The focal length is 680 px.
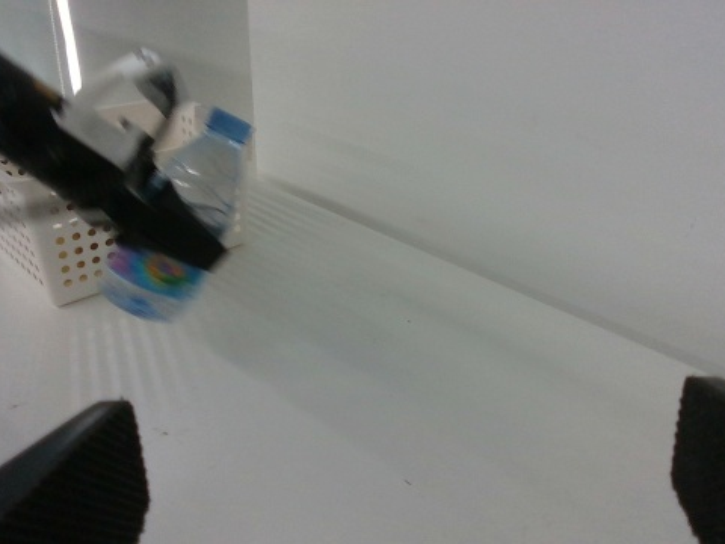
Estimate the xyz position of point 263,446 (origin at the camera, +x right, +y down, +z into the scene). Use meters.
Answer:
(-0.077, 0.136, 0.532)

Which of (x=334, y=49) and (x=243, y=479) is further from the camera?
(x=334, y=49)

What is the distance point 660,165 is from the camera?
0.650 m

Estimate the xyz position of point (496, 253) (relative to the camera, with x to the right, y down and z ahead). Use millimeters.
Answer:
(160, -23, 814)

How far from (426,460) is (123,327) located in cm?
33.7

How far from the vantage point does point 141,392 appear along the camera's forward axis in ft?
1.938

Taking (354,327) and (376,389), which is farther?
(354,327)

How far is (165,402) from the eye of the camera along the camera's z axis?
22.76 inches

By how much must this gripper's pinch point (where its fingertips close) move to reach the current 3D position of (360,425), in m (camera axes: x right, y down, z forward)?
(-0.011, 0.093, 0.440)

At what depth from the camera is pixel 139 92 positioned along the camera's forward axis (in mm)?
470

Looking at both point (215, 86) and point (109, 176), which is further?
point (215, 86)

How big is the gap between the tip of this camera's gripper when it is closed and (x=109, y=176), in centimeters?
37.0

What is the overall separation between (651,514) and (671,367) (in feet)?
0.694

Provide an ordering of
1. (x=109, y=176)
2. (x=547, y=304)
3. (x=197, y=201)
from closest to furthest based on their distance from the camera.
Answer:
(x=109, y=176) → (x=197, y=201) → (x=547, y=304)

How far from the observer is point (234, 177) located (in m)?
0.482

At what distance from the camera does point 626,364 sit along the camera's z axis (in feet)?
2.170

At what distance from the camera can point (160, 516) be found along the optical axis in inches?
18.50

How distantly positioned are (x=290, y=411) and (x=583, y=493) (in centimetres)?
23.8

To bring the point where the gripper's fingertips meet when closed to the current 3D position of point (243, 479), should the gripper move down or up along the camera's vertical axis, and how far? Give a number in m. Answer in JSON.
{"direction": "down", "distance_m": 0.120}

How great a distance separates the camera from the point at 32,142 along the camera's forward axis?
415 millimetres

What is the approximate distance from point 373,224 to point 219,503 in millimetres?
531

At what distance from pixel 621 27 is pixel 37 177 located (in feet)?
1.685

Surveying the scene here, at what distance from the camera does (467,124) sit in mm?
782

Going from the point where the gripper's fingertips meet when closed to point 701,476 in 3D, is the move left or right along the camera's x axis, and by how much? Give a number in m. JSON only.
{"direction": "right", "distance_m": 0.045}

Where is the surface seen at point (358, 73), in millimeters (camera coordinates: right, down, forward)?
(-5, -253, 871)

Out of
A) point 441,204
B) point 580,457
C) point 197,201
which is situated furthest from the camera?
point 441,204

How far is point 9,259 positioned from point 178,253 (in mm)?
377
